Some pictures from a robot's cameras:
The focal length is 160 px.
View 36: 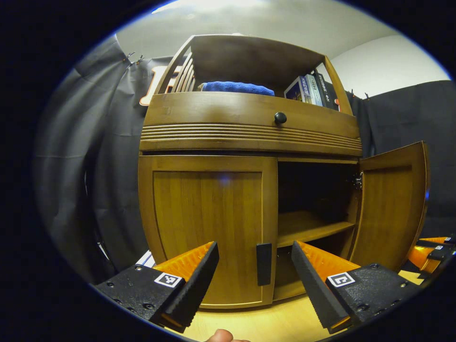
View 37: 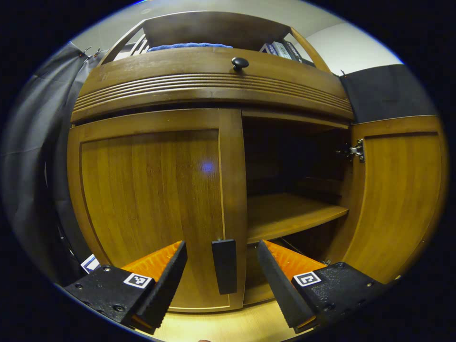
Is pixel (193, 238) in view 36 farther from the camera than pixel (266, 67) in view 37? yes
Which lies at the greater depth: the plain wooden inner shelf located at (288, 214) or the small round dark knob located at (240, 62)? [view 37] plain wooden inner shelf
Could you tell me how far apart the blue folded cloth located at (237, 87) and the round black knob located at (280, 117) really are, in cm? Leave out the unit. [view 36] 14.8
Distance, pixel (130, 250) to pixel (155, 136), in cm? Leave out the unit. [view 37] 20.2
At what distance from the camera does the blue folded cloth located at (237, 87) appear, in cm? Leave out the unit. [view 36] 32.4
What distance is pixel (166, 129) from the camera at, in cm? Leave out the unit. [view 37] 17.4
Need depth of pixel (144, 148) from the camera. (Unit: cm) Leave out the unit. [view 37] 17.1
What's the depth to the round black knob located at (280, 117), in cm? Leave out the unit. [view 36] 27.4
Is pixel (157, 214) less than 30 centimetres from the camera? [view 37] yes
